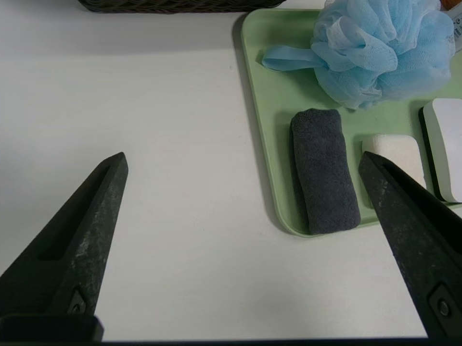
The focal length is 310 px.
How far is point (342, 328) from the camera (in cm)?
32.4
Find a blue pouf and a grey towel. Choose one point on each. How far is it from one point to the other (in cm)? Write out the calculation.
Blue pouf: at (384, 47), depth ≈ 28.0 cm
Grey towel: at (323, 190), depth ≈ 30.3 cm
Difference in the image plane ≈ 13.9 cm
Depth difference = 30.3 − 28.0 = 2.3 cm
Total distance = √(difference in the image plane² + depth difference²) = √(13.9² + 2.3²) = 14.1 cm
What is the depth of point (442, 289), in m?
0.077
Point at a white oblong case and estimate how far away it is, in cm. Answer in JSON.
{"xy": [456, 148], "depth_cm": 36.4}
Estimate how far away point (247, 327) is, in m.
0.302
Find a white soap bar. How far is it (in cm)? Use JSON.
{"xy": [396, 148], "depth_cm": 34.7}
